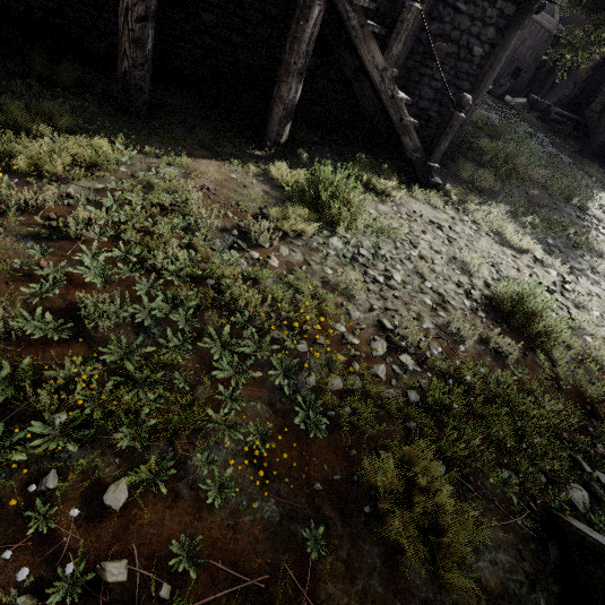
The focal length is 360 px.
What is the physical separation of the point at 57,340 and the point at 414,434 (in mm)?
3085

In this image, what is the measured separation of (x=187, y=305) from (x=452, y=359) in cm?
304

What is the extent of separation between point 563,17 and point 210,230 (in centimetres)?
4741

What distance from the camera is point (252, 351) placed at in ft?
10.7

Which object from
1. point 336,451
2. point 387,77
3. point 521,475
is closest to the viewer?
point 336,451

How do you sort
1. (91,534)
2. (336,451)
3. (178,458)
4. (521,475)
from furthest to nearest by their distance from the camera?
(521,475), (336,451), (178,458), (91,534)

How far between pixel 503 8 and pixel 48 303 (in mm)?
10302

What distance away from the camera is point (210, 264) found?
12.7 feet

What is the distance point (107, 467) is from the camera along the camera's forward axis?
7.51 feet

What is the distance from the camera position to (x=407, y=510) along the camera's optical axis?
257 cm

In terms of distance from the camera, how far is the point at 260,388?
3083 mm

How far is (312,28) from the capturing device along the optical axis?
564 centimetres

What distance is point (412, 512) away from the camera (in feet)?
8.73

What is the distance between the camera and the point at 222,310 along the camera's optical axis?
11.7 feet

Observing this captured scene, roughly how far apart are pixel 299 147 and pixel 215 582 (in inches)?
283

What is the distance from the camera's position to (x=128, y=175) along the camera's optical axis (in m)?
4.66

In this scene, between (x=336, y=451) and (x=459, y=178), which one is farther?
(x=459, y=178)

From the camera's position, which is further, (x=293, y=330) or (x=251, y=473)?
(x=293, y=330)

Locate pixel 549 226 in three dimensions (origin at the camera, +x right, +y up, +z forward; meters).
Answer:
(5.98, 1.83, 8.82)

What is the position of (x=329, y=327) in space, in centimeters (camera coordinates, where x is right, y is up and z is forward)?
(29, -27, 392)

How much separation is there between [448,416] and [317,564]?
194 cm

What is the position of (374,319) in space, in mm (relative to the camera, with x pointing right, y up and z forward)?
(854, -204, 4277)

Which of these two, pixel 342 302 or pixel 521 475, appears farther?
pixel 342 302
